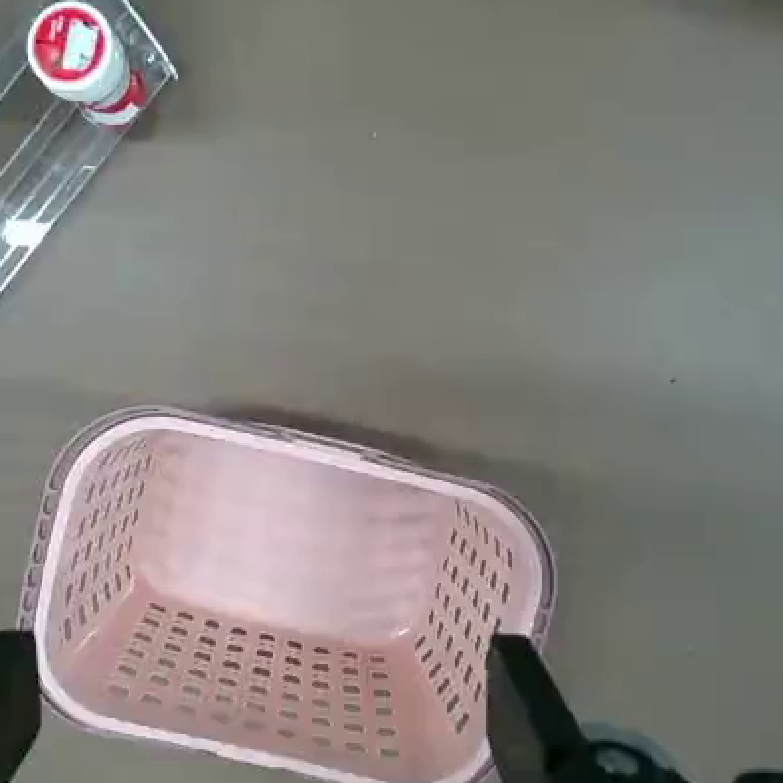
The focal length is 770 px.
Would moving the gripper 10 centimeters in its pointing direction leave it still before the pink basket at column 287, row 445? Yes or no?
Answer: yes
